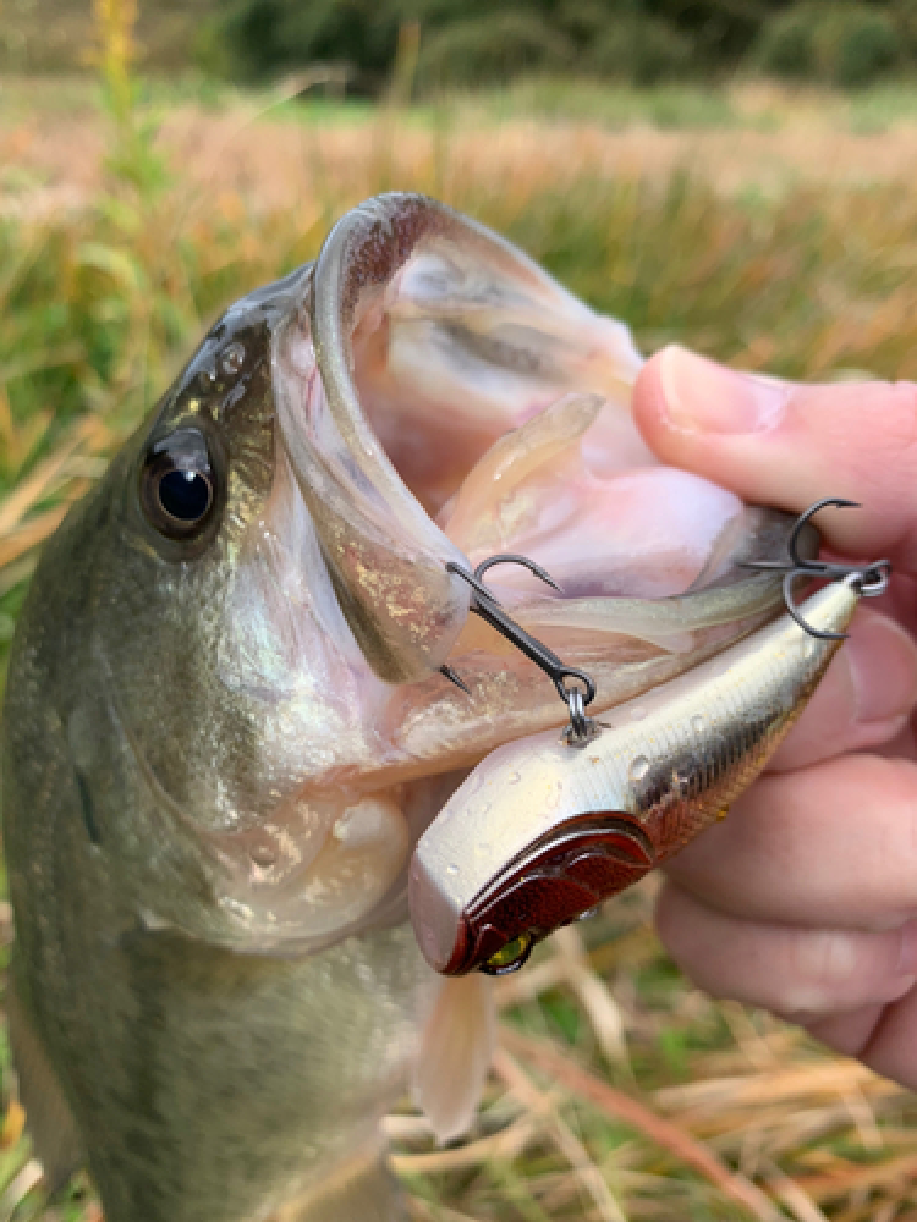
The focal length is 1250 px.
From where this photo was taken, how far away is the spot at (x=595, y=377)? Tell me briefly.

About 17.3 cm.

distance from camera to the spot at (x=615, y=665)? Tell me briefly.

Maybe 13.5 cm.

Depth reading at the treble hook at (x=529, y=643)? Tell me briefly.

About 12.8 cm from the camera.

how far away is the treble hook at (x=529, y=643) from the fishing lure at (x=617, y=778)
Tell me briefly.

It's about 1.7 cm.

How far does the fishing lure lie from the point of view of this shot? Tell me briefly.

Close to 12.9 cm.

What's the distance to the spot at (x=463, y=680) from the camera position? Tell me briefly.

13.5 cm.

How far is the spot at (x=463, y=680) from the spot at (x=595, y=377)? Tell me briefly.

approx 5.9 cm

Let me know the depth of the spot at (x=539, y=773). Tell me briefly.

Close to 12.8 cm.

